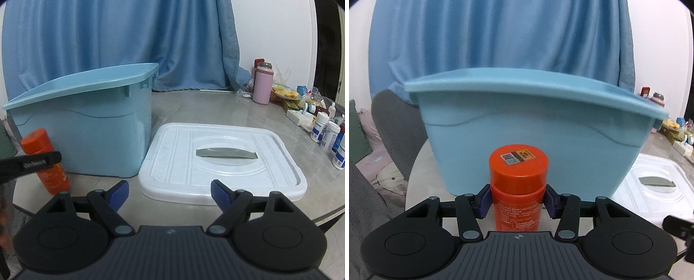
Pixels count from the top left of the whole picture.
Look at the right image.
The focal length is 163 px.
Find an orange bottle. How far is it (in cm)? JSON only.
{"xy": [518, 189], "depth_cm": 10.5}
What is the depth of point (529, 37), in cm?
59.0
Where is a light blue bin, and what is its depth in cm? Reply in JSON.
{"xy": [532, 137], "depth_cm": 15.9}
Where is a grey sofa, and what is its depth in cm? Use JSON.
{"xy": [392, 129], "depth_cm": 49.3}
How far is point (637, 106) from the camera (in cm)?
11.7
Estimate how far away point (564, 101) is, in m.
0.13
